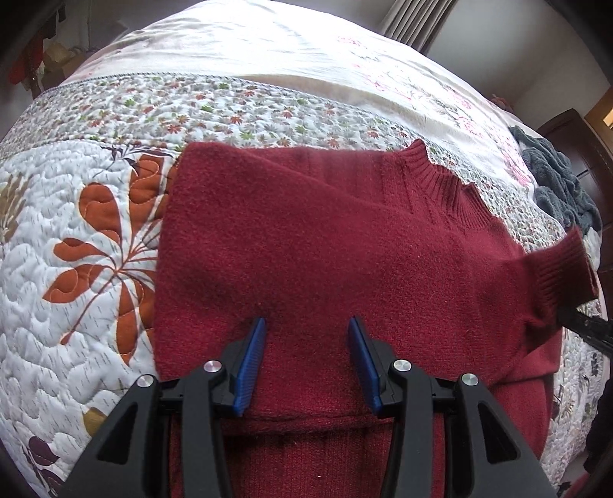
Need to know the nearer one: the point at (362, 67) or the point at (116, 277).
point at (116, 277)
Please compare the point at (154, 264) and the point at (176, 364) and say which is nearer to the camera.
point at (176, 364)
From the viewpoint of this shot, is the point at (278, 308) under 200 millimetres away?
Yes.
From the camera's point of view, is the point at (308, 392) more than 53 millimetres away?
Yes.
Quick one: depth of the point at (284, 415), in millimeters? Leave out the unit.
92
